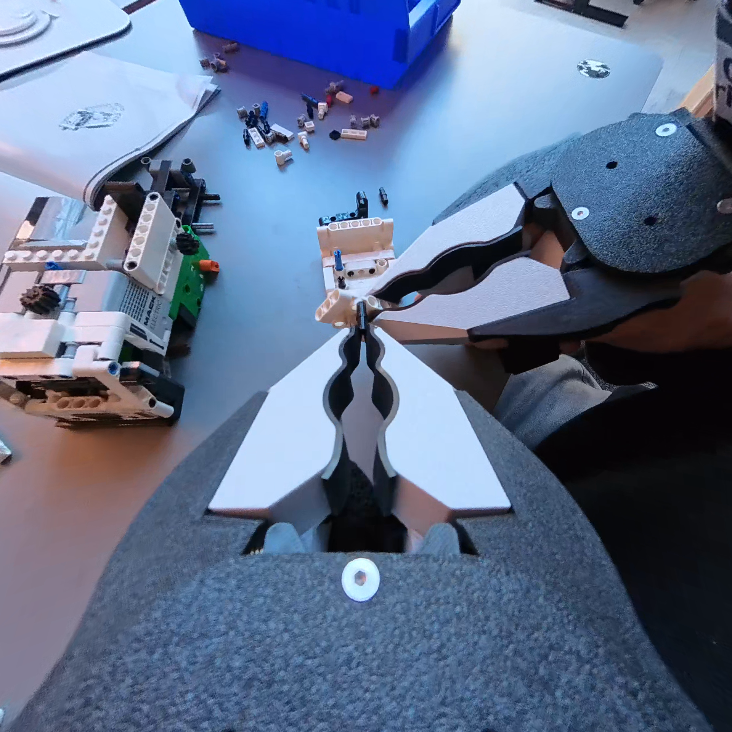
[request] Can you tell how far the point at column 685, row 553 is from the camera?
Options: 0.128 m | 0.075 m | 0.044 m
[reply] 0.128 m
[request] I want to know how far the point at column 591, row 27 is from the point at column 324, row 159.
Options: 4.953 m | 2.654 m | 1.422 m
[reply] 2.654 m
[request] Distance from camera: which is greater, the point at column 324, row 159 or the point at column 591, row 27?
Options: the point at column 591, row 27 | the point at column 324, row 159
[reply] the point at column 591, row 27
